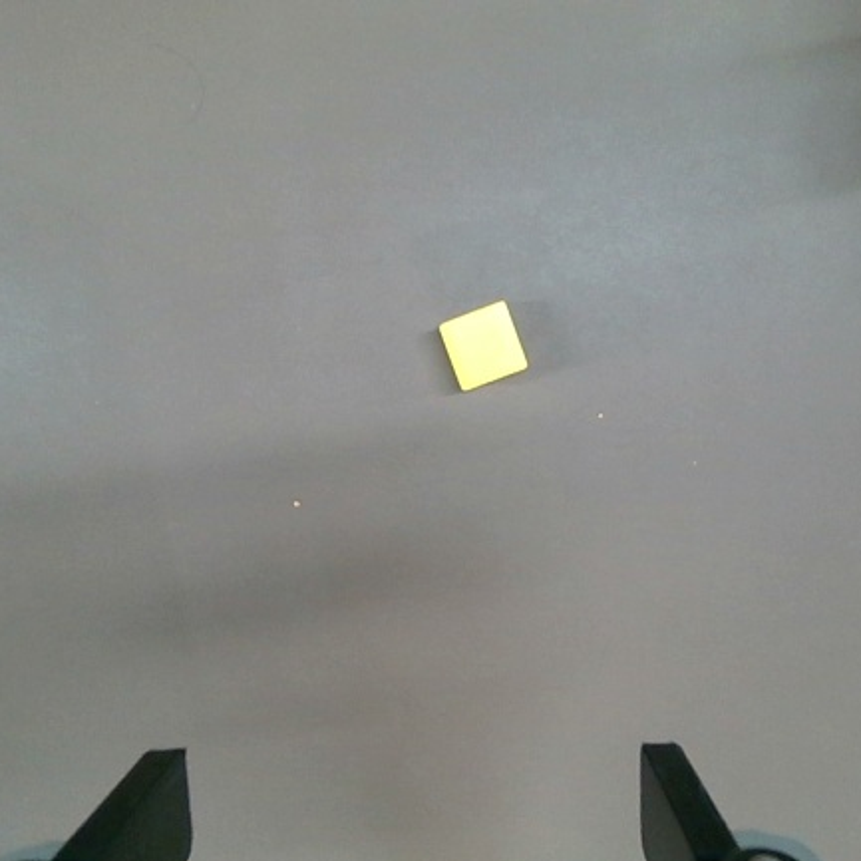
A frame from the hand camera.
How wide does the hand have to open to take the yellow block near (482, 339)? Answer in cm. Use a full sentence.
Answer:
To grasp the yellow block near (482, 339), the gripper must open about 4.9 centimetres.
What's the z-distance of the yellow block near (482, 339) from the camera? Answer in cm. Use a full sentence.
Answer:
The yellow block near (482, 339) is at a depth of 52.8 centimetres.
